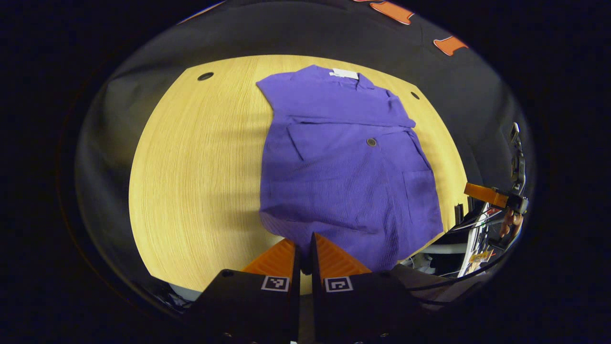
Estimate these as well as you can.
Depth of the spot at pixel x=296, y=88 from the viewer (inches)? 13.6 inches
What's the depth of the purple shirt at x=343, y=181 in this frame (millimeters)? 272 millimeters
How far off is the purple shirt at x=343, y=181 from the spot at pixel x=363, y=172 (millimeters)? 49 millimeters
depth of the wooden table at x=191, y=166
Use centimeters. 23.7 centimeters
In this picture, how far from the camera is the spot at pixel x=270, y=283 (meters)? 0.062 meters
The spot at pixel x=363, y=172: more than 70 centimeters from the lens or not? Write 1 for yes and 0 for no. 0
